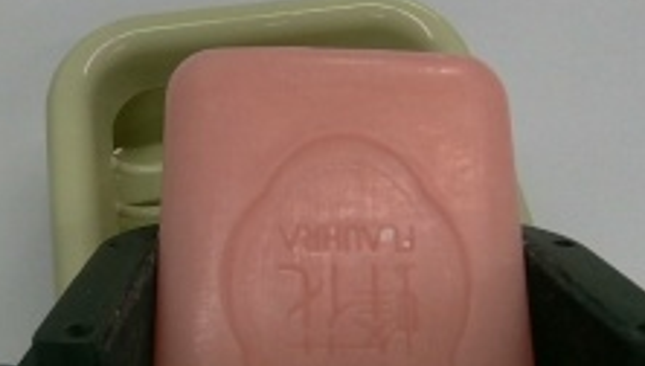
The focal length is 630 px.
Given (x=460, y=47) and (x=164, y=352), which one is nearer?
(x=164, y=352)

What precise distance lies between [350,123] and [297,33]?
0.051 meters

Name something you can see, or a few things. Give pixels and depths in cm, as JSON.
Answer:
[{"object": "pale green soap dish", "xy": [88, 76], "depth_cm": 11.8}, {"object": "pink soap bar", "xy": [347, 309], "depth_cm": 7.9}]

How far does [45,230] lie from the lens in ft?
0.445

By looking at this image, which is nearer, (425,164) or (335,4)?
(425,164)

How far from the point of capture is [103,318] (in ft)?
0.224

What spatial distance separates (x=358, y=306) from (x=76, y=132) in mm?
65

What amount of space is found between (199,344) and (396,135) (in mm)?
38

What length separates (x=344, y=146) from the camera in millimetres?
86

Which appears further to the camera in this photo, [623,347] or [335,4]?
[335,4]

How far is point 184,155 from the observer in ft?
0.277

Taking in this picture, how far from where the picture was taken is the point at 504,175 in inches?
3.53

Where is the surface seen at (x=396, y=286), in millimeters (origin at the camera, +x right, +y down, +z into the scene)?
(9, 13, 80)

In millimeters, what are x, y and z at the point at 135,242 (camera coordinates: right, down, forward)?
(-30, 9, 98)

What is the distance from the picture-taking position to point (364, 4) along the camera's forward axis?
0.440 ft

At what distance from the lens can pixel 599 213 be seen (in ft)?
0.514

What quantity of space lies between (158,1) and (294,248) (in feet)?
0.362

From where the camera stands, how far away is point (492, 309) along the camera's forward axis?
0.082m
